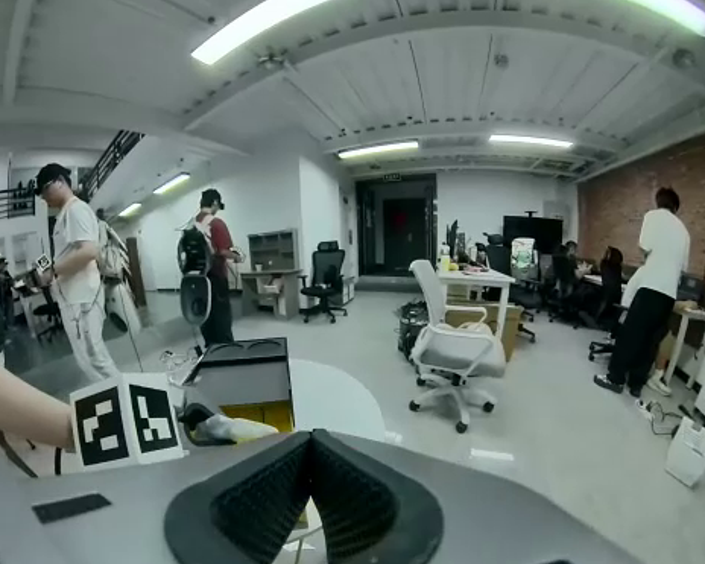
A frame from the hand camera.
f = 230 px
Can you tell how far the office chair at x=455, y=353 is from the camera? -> 1.07 metres
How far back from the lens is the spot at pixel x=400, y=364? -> 1.86 metres
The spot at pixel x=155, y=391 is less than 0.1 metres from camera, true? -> no
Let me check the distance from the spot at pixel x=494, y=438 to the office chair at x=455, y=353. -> 0.56 metres
